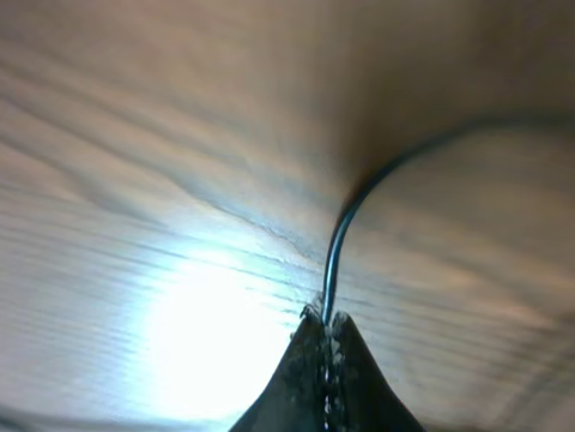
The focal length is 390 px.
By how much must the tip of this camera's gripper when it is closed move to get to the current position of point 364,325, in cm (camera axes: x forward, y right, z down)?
(6.6, 2.5, 1.2)

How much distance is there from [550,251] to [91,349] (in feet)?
0.649

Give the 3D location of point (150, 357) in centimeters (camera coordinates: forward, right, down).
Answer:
(17.4, -5.9, 6.1)

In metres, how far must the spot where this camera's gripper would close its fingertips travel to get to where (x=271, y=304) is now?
0.070

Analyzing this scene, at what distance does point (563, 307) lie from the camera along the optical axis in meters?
0.150

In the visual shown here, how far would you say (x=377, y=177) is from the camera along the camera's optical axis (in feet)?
0.492

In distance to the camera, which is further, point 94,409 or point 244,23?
point 94,409

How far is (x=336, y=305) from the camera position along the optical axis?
161mm

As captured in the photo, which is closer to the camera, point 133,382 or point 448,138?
point 448,138

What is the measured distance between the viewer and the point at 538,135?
0.140 metres

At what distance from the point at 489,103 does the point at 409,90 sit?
0.101ft

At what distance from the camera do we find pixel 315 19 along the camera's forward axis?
0.468 feet

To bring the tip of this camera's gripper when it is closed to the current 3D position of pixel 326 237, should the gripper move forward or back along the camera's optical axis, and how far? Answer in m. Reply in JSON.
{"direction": "forward", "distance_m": 0.062}

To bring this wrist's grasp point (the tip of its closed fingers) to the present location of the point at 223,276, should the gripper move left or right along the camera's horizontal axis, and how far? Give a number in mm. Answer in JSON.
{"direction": "left", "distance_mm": 34}

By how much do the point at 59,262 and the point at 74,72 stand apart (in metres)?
0.077

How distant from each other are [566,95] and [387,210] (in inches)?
3.12

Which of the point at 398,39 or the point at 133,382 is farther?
the point at 133,382

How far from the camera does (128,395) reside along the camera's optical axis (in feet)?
0.586

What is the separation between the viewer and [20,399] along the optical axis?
18.5cm

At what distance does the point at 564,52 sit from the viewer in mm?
134

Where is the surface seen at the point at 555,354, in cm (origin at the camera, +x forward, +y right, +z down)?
(15.4, 11.3, 5.8)

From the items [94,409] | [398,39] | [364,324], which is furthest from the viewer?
[94,409]

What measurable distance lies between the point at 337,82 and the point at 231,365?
0.411 ft

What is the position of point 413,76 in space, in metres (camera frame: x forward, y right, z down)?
(0.142, 0.048, -0.052)

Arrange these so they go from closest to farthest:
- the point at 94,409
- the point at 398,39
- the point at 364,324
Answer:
the point at 398,39 → the point at 364,324 → the point at 94,409

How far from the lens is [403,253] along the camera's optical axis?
0.154 metres

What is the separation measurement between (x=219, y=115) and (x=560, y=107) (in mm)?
130
